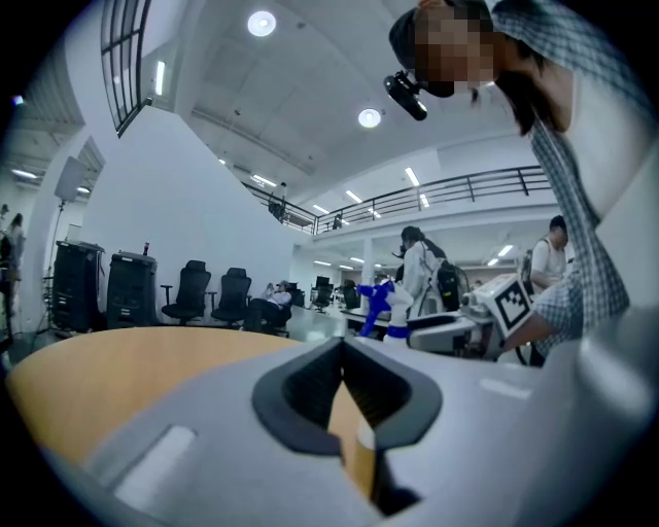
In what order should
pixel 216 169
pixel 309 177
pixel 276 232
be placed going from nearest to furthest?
pixel 216 169, pixel 276 232, pixel 309 177

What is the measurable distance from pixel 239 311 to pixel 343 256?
3.547m

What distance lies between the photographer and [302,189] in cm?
505.1

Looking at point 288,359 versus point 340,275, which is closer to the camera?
point 288,359

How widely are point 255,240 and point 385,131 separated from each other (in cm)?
391.0

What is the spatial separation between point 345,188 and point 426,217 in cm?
309.9

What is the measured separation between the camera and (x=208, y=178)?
5.937 feet

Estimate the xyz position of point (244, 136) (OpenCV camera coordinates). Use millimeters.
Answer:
(-2327, -3398, 3174)

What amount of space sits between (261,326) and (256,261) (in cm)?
106.3

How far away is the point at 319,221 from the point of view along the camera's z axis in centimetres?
478.7

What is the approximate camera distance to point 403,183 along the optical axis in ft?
14.017

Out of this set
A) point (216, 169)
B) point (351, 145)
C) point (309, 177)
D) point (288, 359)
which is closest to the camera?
point (288, 359)

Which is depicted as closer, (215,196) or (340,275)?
(215,196)

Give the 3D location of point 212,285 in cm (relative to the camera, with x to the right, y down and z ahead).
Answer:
(-169.7, 33.5, 190.1)

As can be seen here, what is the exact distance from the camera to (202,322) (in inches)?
66.26

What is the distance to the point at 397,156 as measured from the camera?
3.085 m

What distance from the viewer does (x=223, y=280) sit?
202.0 cm

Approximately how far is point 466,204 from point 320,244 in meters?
3.593

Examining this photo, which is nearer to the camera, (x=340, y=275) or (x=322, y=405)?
(x=322, y=405)

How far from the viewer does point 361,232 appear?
363.9 cm

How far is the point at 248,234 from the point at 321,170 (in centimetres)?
334.4

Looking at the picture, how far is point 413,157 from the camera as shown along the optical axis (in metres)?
3.309

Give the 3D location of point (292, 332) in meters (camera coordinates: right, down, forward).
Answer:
(-0.670, 1.246, 2.551)
